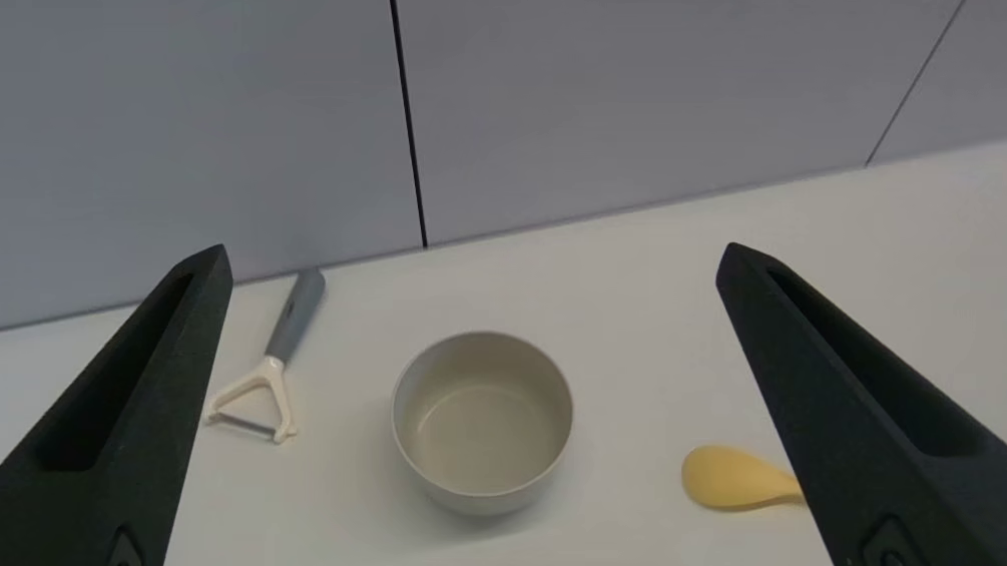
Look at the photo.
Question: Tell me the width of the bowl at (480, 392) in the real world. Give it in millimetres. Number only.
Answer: 115

